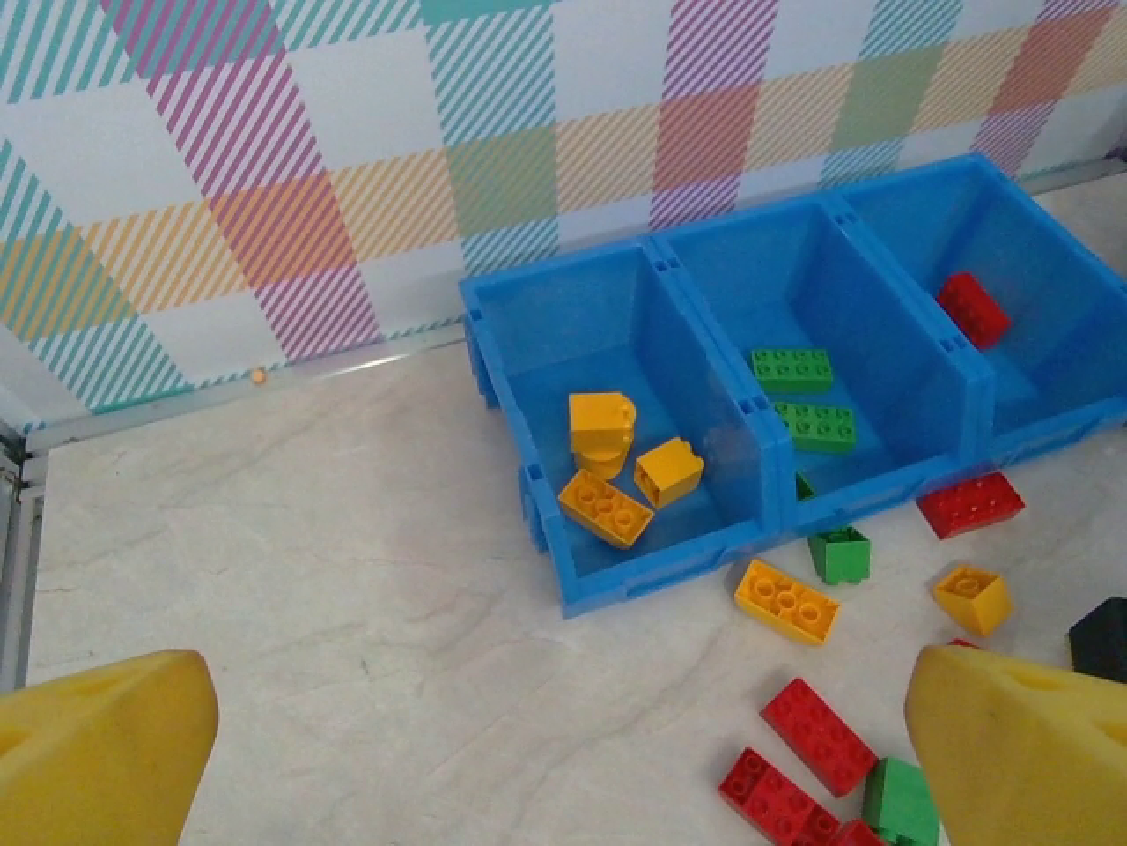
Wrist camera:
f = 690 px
Question: If the small green brick at (819,427) were turned to face the yellow brick at (592,503), would it be facing to the left or right in the photo?
Answer: Left

Question: Listing the yellow brick at (592,503) and the small green brick at (819,427) by position from left to right, someone accidentally reversed the order. Which ended up last, the yellow brick at (592,503) or the small green brick at (819,427)?
Answer: The yellow brick

